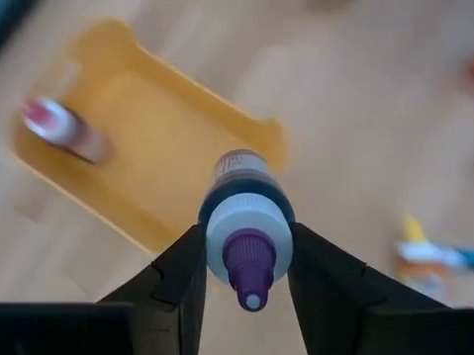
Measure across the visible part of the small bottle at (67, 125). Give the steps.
Physical size ≈ 2.9 cm
Endpoints: (55, 144), (75, 115)
Size in pixels = √((75 − 55)² + (144 − 115)²) = 35 px
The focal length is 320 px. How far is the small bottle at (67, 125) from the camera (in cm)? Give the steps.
Depth = focal length × physical size / size in pixels = 320 × 2.9 / 35 = 26.5 cm
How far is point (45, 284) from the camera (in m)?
0.322
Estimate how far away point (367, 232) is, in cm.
32.0
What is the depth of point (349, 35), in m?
0.346
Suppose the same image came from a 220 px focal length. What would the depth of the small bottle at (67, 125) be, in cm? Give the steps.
Depth = focal length × physical size / size in pixels = 220 × 2.9 / 35 = 18.2 cm
